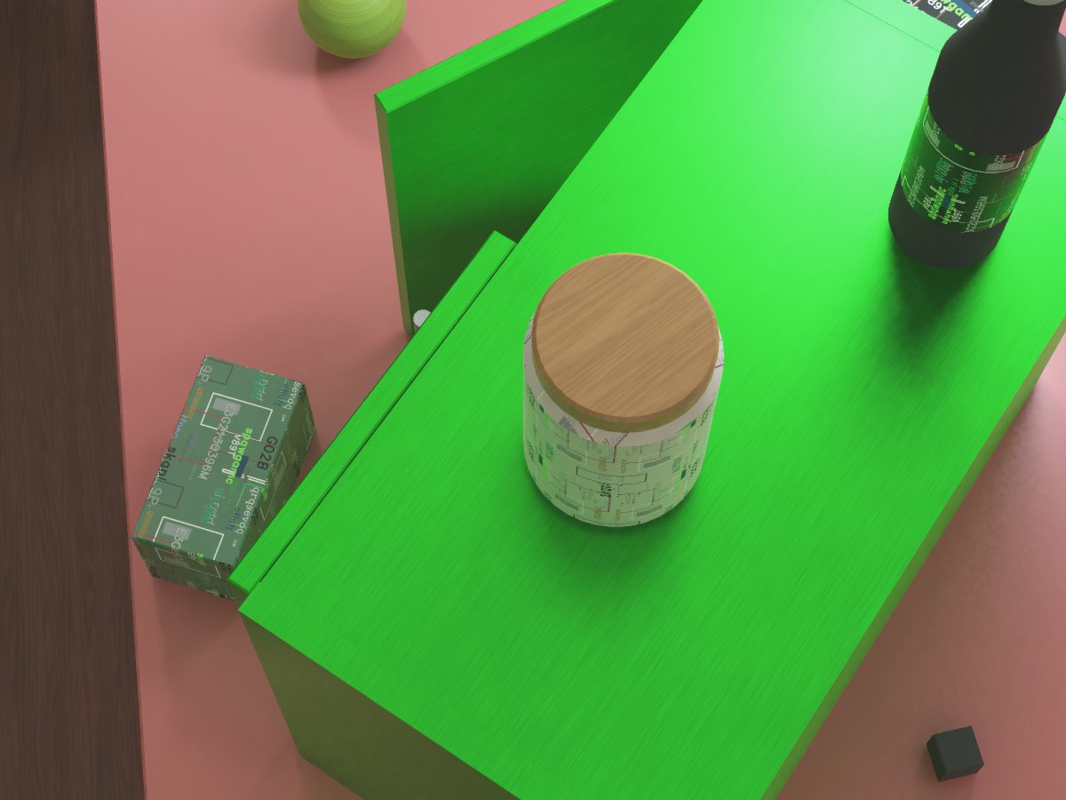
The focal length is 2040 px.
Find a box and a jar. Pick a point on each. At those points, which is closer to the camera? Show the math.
Box: pixel (223, 474), depth: about 123.8 cm
Jar: pixel (620, 388), depth: about 88.3 cm
Compare the depths: 88.3 < 123.8
Closer to the camera: jar
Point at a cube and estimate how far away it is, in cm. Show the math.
Pixel: (955, 754)
Edge pixels: (947, 730), (962, 776)
Size in pixels = sqrt((962 - 947)^2 + (776 - 730)^2) = 48 px
Physical size: about 2.8 cm
Distance = focal length * physical size / size in pixels = 2040 * 2.8 / 48 = 119.0 cm
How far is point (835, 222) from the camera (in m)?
1.062
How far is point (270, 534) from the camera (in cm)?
99.3
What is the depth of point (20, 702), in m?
2.168
